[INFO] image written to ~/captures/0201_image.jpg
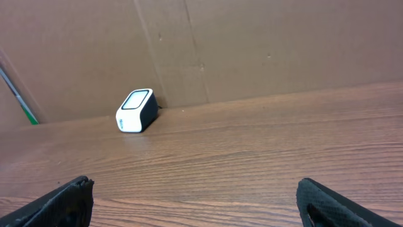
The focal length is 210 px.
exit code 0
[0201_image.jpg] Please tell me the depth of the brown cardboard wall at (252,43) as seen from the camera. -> 545 mm
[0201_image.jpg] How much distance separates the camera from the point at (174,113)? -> 646 mm
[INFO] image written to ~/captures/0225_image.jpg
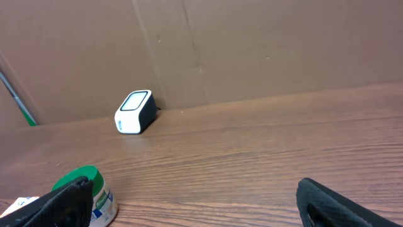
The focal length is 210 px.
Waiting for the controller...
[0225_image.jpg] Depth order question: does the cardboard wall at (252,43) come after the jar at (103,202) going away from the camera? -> yep
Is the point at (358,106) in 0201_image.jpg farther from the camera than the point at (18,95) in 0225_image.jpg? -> nope
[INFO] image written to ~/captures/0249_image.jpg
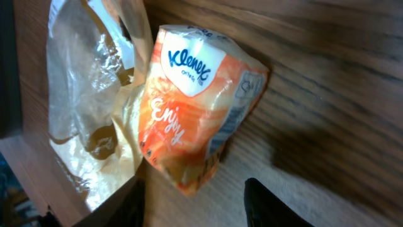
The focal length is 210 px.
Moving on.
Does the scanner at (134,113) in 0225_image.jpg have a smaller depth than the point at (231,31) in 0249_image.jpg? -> nope
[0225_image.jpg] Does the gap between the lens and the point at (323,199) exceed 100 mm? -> nope
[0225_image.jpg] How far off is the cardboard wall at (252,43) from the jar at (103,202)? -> 492 mm
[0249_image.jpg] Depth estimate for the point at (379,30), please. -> 74 mm
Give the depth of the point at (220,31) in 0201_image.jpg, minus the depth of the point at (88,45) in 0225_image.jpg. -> -121 mm
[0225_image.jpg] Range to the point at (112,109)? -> 776 mm
